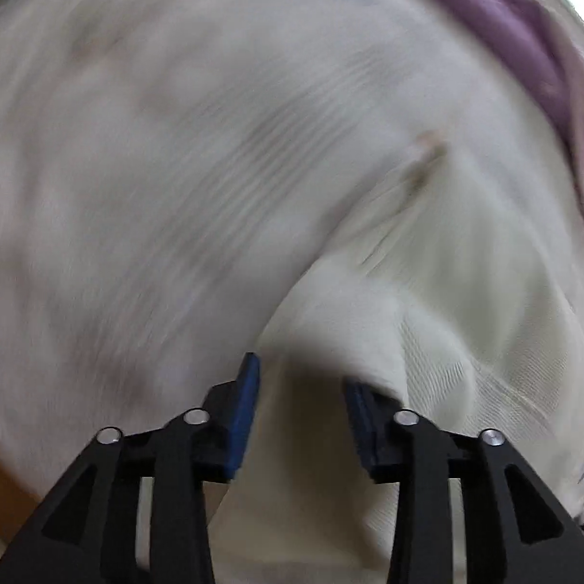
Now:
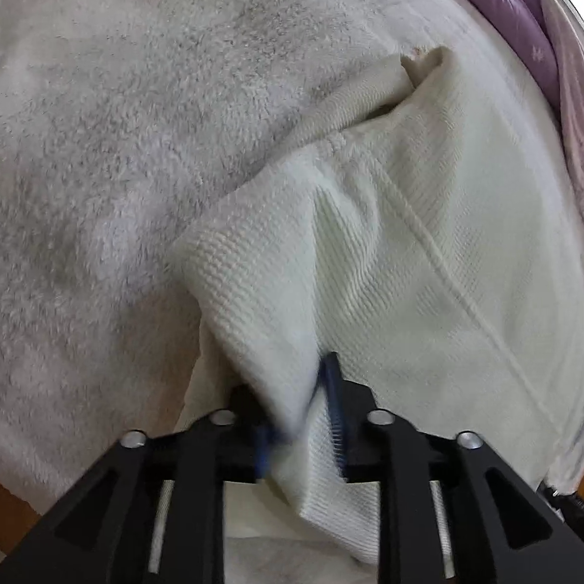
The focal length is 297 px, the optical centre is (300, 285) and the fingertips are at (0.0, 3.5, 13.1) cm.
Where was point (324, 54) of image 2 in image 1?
[335, 170]
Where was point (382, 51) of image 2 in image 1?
[388, 151]
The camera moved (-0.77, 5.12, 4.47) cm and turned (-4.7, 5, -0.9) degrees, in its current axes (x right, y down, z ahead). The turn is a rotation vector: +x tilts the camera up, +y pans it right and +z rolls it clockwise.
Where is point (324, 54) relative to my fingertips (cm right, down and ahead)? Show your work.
Match in image 1: (335, 170)
Lens distortion: too large to triangulate
Depth ~ 14.6 cm
Right of the camera ~ 1.5 cm
Down from the camera ~ -14.7 cm
From the fingertips = (right, down, depth) - fingertips = (1.5, -14.7, 14.6) - (0.0, 3.5, 13.1) = (1.5, -18.2, 1.5) cm
Would closing now pinch that exact spot? no
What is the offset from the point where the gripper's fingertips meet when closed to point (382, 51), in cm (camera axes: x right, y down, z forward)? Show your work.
Match in image 1: (388, 151)
Lens distortion: too large to triangulate
Depth ~ 16.5 cm
Right of the camera ~ 6.1 cm
Down from the camera ~ -17.6 cm
From the fingertips = (right, down, depth) - fingertips = (6.1, -17.6, 16.5) - (0.0, 3.5, 13.1) = (6.1, -21.1, 3.4) cm
Would closing now pinch that exact spot? no
